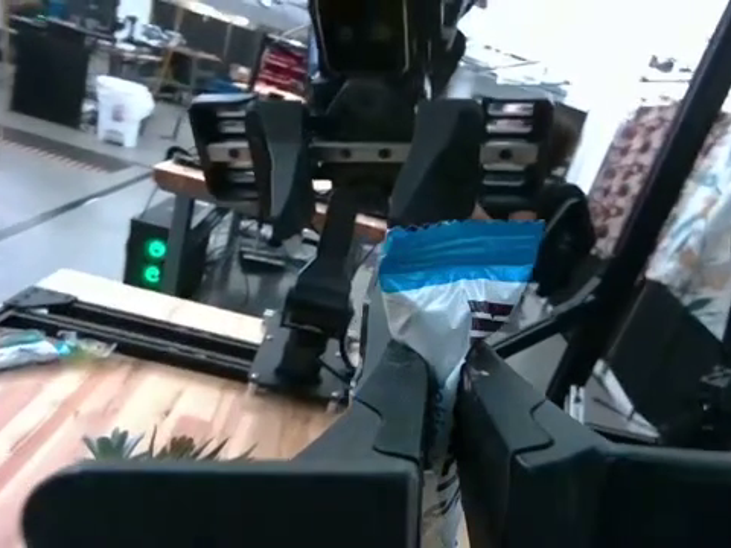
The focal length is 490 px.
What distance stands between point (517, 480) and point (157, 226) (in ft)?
7.296

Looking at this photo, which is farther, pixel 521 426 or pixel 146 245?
pixel 146 245

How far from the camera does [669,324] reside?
2.616 m

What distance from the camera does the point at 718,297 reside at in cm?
228.8

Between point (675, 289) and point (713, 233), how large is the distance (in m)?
0.346

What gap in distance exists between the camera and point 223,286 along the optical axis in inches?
102.03

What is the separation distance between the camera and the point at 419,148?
22.0cm

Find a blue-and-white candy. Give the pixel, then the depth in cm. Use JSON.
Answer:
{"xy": [456, 297], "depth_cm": 9.5}

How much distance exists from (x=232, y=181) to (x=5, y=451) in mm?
386

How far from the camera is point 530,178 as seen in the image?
0.247 meters

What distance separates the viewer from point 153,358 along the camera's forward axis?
2.141 ft

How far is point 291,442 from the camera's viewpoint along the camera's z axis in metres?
0.580

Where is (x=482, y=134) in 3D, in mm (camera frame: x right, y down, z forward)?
(55, -66, 230)

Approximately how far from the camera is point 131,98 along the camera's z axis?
489.2 centimetres

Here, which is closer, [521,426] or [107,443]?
[521,426]

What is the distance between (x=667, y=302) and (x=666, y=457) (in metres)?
3.158

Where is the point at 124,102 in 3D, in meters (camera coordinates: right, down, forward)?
(-2.337, -1.661, 4.885)

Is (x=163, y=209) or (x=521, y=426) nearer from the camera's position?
(x=521, y=426)
